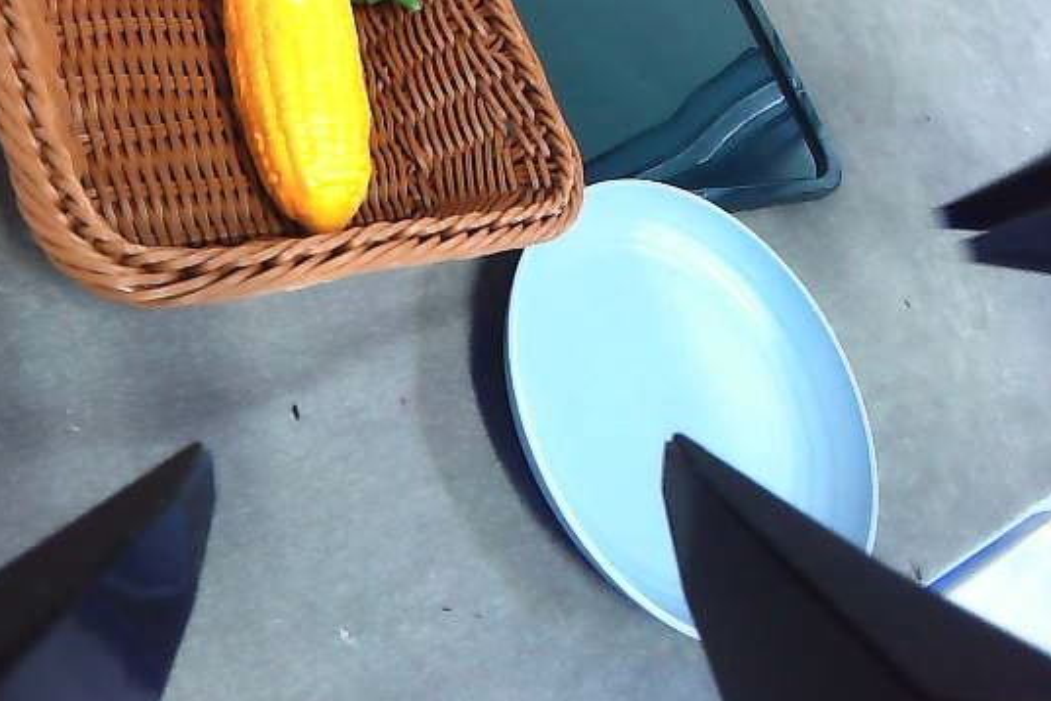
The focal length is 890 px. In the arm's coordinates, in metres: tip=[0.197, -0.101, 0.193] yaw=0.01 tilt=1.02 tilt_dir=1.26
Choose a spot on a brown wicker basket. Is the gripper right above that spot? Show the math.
Brown wicker basket: at (137, 188)
Spot straight below the gripper: (165, 662)
Error right in the image ~ -0.038 m
Error up in the image ~ 0.140 m
Image right, in the arm's axes = (cos(yaw), sin(yaw)) = (cos(0.01), sin(0.01)) = (1.000, 0.010)
Image up, in the arm's axes = (-sin(yaw), cos(yaw)) = (-0.010, 1.000)
Move = error right * image right + error up * image up = -0.038 * (1.000, 0.010) + 0.140 * (-0.010, 1.000) = (-0.039, 0.140) m
Goal = tip + move = (0.197, -0.101) + (-0.039, 0.140) = (0.158, 0.039) m
Length of the move = sqrt((-0.039)**2 + 0.140**2) = 0.145 m
Lined up (within 0.02 m)? 0.145 >= 0.02, so no
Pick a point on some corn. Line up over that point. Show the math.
Corn: at (294, 57)
Spot straight below the gripper: (165, 662)
Error right in the image ~ -0.001 m
Error up in the image ~ 0.178 m
Image right, in the arm's axes = (cos(yaw), sin(yaw)) = (cos(0.01), sin(0.01)) = (1.000, 0.010)
Image up, in the arm's axes = (-sin(yaw), cos(yaw)) = (-0.010, 1.000)
Move = error right * image right + error up * image up = -0.001 * (1.000, 0.010) + 0.178 * (-0.010, 1.000) = (-0.003, 0.178) m
Goal = tip + move = (0.197, -0.101) + (-0.003, 0.178) = (0.194, 0.077) m
Length of the move = sqrt((-0.003)**2 + 0.178**2) = 0.178 m
Lined up before moving (within 0.02 m)? 0.178 >= 0.02, so no
